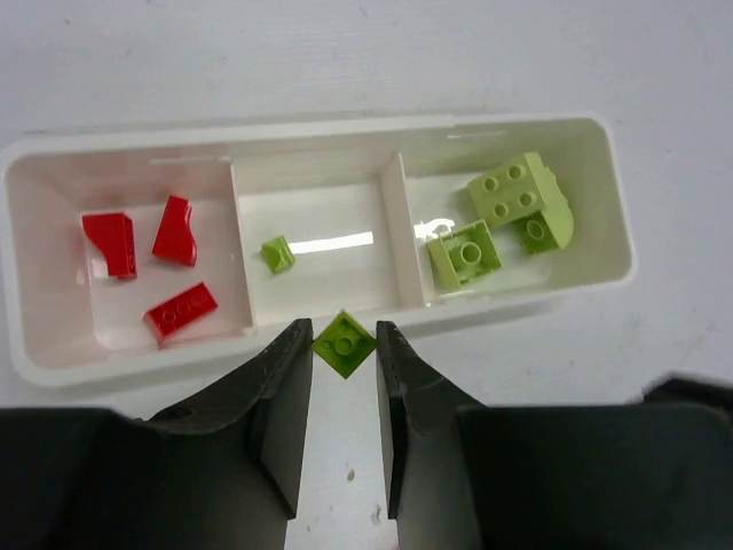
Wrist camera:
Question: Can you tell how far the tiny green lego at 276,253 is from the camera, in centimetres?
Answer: Measured from the camera, the tiny green lego at 276,253 is 23.8 cm away.

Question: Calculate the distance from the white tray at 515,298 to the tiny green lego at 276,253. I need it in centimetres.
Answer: The Euclidean distance from the white tray at 515,298 to the tiny green lego at 276,253 measures 12.6 cm.

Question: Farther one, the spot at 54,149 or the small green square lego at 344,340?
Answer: Checking the spot at 54,149 against the small green square lego at 344,340, the farther from the camera turns out to be the spot at 54,149.

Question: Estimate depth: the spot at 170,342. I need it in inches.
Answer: From where the picture was taken, the spot at 170,342 is about 9.2 in away.

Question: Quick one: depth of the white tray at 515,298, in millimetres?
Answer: The camera sees the white tray at 515,298 at a depth of 225 mm.

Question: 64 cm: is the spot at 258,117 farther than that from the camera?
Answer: nope

